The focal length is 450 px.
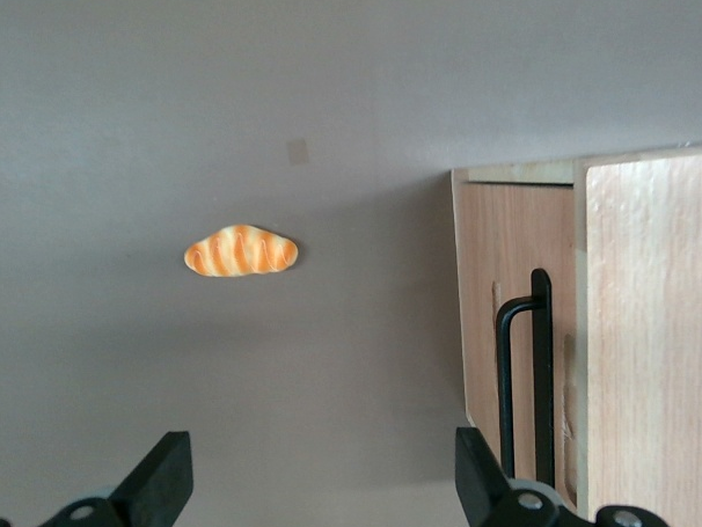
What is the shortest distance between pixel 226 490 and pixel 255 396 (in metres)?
0.154

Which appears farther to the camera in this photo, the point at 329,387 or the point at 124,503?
the point at 329,387

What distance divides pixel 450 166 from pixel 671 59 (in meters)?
0.289

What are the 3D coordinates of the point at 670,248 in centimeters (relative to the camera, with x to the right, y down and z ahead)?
(17.8, -0.8, 24.7)

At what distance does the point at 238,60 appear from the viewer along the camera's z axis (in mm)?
535

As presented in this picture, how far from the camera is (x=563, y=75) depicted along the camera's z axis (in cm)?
54.0

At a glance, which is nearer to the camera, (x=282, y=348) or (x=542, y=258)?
(x=542, y=258)

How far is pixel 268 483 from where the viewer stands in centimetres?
63.5

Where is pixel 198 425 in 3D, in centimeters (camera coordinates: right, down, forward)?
(-21.2, 22.6, 61.9)

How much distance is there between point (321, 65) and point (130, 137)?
0.248 m

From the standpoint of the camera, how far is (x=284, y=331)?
0.594 metres

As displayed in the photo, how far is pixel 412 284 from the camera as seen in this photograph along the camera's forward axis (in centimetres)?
58.3

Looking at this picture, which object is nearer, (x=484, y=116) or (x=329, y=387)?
(x=484, y=116)

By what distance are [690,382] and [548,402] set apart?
0.291ft

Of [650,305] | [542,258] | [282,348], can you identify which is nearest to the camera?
[650,305]

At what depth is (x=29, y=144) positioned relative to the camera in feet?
1.808

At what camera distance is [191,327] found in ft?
1.947

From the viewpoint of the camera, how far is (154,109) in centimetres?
54.4

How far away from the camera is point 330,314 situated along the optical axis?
0.589m

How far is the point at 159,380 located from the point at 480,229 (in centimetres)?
46.2

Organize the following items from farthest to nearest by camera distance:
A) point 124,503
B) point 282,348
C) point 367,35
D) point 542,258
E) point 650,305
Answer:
point 282,348, point 367,35, point 542,258, point 650,305, point 124,503

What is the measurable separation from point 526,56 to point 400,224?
9.78 inches

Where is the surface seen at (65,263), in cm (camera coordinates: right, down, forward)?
(-36.8, 0.0, 57.8)
